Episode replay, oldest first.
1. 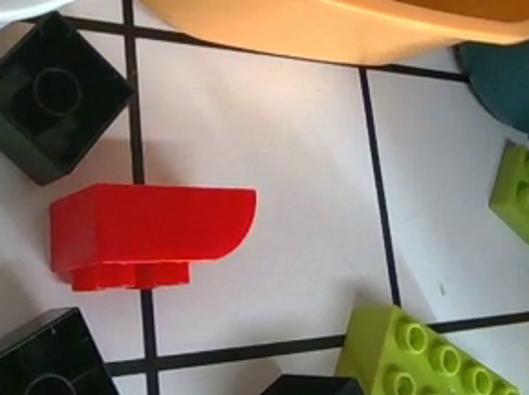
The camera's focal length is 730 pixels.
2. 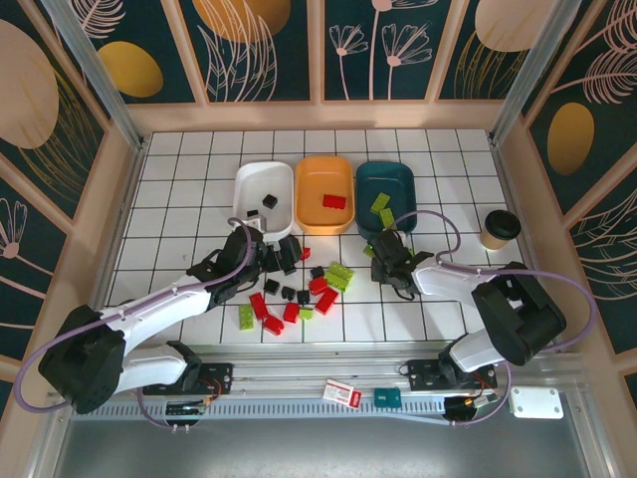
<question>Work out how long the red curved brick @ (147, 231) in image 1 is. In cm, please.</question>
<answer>about 5.2 centimeters</answer>
